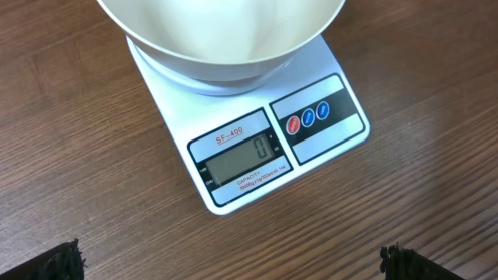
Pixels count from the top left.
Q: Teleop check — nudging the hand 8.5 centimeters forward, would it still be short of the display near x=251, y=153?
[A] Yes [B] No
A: [A]
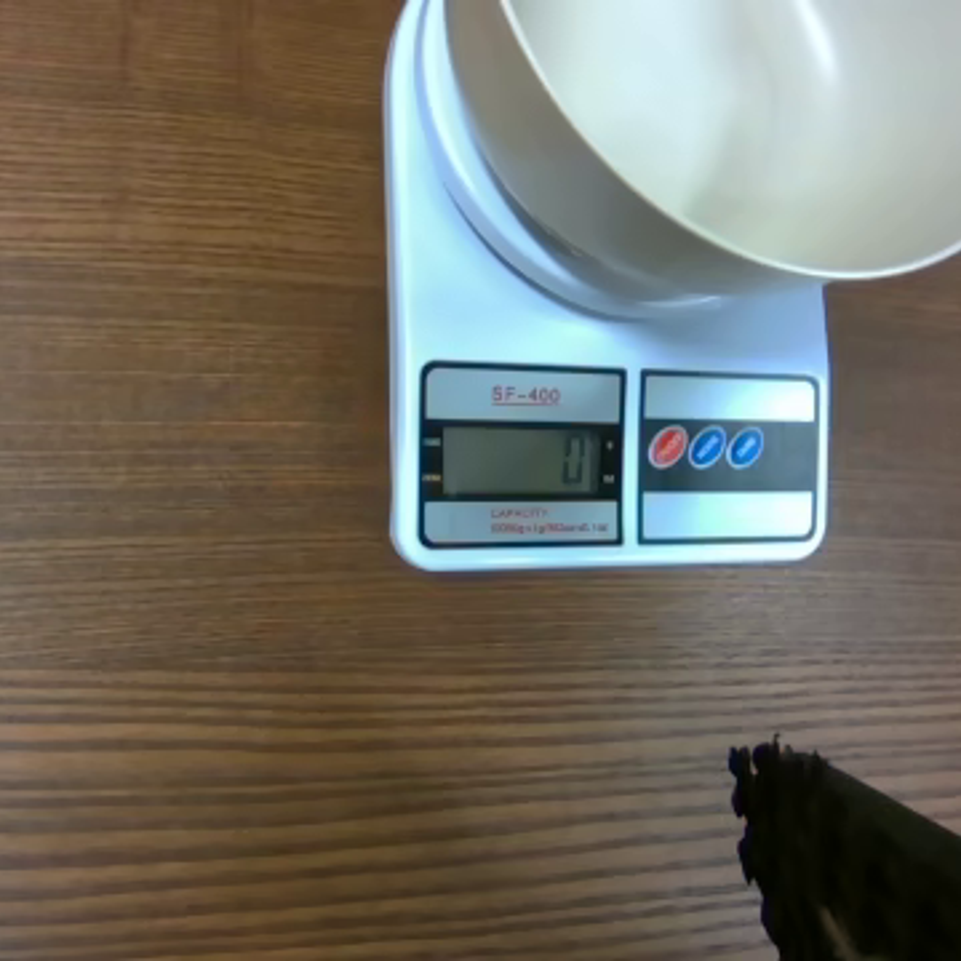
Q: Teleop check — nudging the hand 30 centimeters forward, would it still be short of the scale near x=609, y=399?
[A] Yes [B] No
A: [B]
